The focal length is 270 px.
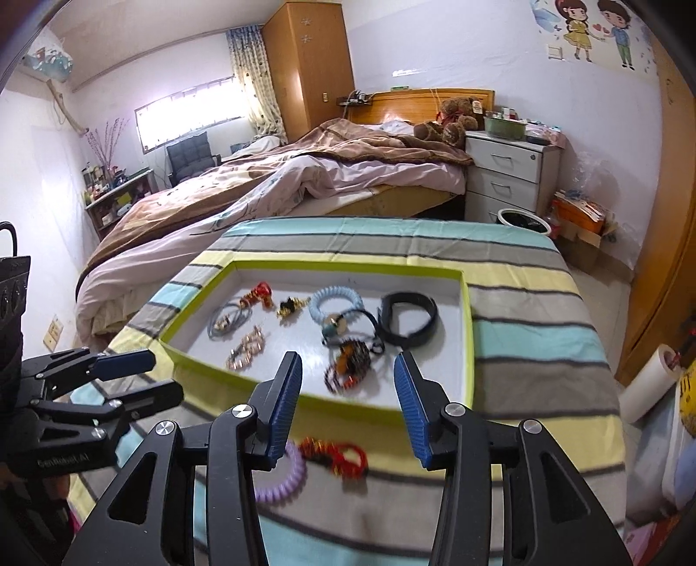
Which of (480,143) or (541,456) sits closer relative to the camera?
(541,456)

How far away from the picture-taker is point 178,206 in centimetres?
100.3

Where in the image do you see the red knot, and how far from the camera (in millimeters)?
(335, 453), 145 millimeters

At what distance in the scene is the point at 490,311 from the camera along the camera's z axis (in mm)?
237

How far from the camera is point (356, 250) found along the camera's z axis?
0.361 m

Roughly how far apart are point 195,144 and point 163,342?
2.704m

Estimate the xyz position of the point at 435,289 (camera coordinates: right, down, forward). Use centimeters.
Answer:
(9.0, -0.3, 25.8)

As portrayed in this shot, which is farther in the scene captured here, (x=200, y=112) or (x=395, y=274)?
(x=200, y=112)

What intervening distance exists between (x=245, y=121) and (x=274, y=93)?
44.4cm

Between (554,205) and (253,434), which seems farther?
(554,205)

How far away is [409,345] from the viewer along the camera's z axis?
212 mm

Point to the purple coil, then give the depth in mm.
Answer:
[281, 479], 144 mm

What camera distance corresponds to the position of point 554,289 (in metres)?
0.241

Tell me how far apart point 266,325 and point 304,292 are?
2.35 inches

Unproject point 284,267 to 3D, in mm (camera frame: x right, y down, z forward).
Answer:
(-71, -29, 305)

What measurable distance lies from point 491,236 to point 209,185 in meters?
1.415

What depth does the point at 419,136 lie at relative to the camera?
1210 mm

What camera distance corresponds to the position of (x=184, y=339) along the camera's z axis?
25.0 centimetres

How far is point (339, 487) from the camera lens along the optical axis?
0.453ft

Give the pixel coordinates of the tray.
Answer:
(394,409)
